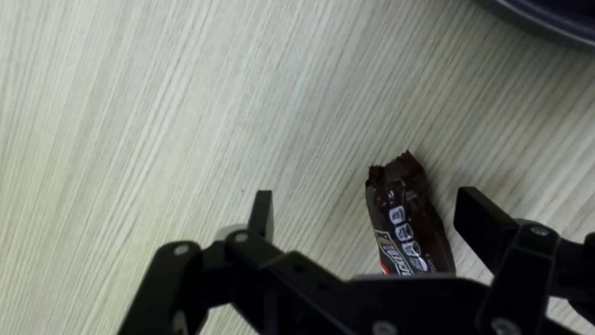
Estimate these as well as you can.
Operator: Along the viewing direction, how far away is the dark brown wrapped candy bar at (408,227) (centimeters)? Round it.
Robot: 17 cm.
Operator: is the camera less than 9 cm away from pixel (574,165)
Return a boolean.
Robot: False
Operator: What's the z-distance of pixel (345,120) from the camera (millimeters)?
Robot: 190 mm.
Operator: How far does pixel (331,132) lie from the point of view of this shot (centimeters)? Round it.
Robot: 19 cm.
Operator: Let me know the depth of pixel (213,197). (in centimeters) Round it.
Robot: 22 cm.
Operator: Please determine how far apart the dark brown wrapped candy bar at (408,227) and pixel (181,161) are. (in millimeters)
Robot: 149 mm.
